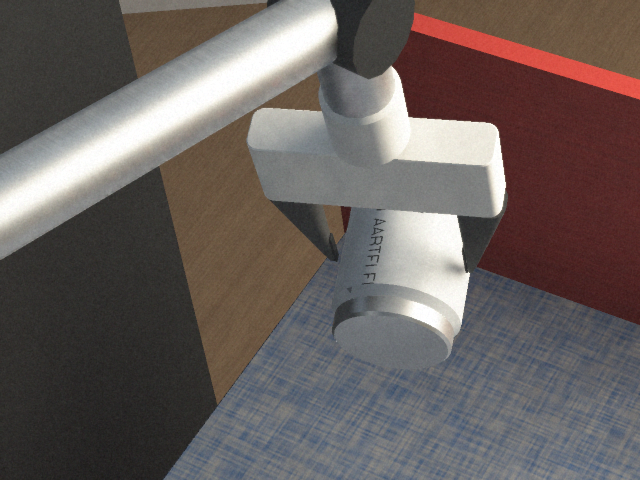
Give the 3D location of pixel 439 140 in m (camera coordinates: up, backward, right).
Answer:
(0.058, -1.076, 0.069)

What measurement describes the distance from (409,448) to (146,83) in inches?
28.53

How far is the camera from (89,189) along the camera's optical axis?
854 millimetres

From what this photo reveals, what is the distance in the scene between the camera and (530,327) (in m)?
1.624

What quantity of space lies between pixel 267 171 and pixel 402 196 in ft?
0.270

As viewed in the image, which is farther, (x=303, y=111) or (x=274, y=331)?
(x=274, y=331)

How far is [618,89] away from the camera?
4.686 ft

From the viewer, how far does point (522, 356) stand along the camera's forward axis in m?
1.604

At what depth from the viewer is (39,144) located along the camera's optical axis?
0.848 m

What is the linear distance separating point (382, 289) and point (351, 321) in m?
0.030

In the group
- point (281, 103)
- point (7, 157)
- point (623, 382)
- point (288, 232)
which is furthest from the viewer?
point (281, 103)

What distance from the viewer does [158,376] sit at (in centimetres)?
201.8

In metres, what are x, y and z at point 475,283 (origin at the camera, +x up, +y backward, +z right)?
(-0.039, -1.665, 0.140)

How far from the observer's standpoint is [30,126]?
1.655 metres

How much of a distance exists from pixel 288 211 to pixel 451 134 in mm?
134

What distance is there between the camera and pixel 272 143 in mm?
1093

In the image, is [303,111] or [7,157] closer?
[7,157]
